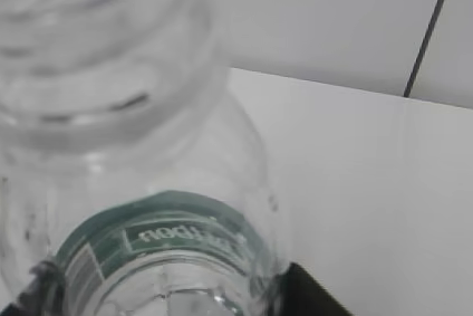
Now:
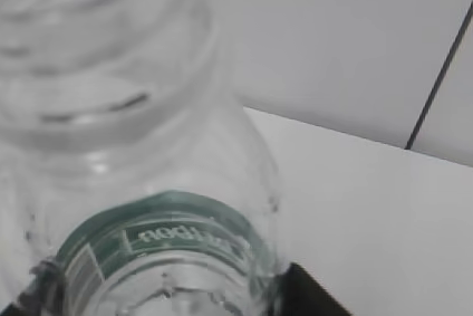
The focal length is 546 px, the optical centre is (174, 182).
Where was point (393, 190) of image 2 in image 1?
[394, 140]
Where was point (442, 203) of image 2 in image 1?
[446, 149]
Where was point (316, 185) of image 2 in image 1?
[315, 143]
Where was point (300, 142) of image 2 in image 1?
[296, 100]
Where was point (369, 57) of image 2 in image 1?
[360, 3]
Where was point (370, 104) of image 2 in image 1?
[365, 53]
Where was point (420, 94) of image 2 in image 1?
[415, 38]
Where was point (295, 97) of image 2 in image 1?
[286, 54]
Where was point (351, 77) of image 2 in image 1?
[343, 27]
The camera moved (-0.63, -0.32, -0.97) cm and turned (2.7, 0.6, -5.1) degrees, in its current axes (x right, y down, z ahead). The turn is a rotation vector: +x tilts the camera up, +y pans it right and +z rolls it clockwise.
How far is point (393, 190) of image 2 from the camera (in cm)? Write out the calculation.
In image 1: (394, 140)
Lens distortion: small
Without the rotation = (394, 140) rotated by (-2.7, -0.6, 5.1) degrees = (389, 185)
Disparity in y = 185 − 190 = -5 px, too small to triangulate
Depth ≈ 38.4 cm
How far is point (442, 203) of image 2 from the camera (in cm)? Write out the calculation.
In image 1: (446, 149)
Lens distortion: small
Without the rotation = (446, 149) rotated by (-2.7, -0.6, 5.1) degrees = (439, 199)
Disparity in y = 199 − 203 = -4 px, too small to triangulate
Depth ≈ 37.5 cm
